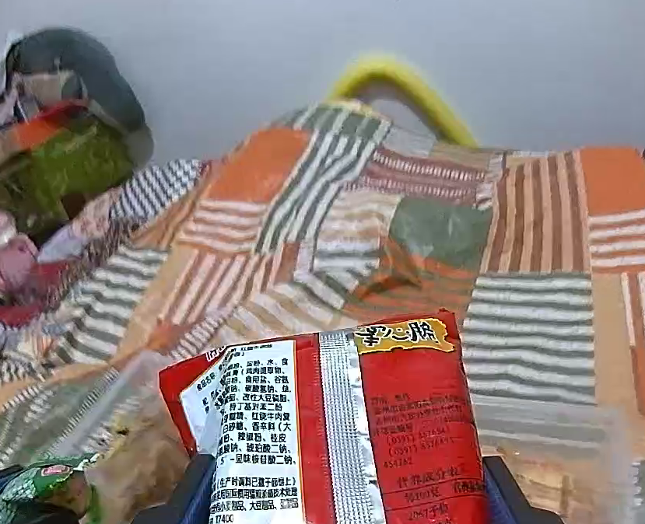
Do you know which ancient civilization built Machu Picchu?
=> The Inca built Machu Picchu.
What's the length of the vector from the point at (5,246) to the green packet at (36,487)?
=> Approximately 103.0 cm.
Looking at this photo, what's the depth of the green packet at (36,487)?
=> Approximately 11.9 cm.
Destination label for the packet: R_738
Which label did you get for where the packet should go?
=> R_738
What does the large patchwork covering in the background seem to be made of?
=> Woven fabric
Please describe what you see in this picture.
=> A red packet with Chinese text is held up close to the camera, with a colorful patchwork cloth, a curved yellow object and a pale wall behind it.
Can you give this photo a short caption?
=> Packet held before patchwork fabric
